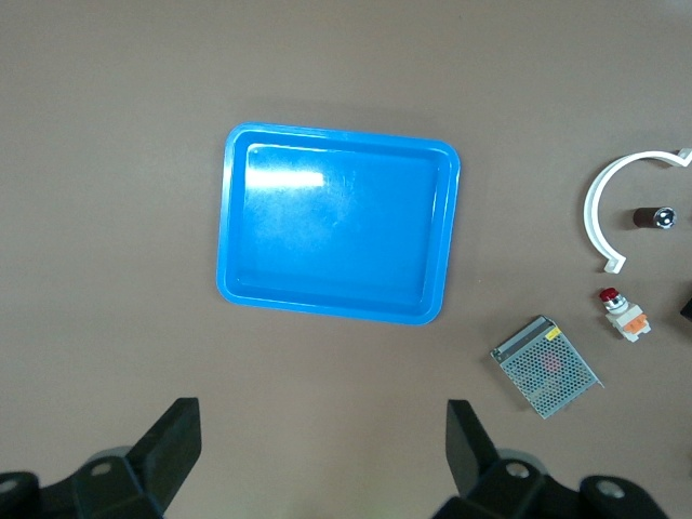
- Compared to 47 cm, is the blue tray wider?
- No
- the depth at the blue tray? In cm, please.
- 62.8 cm
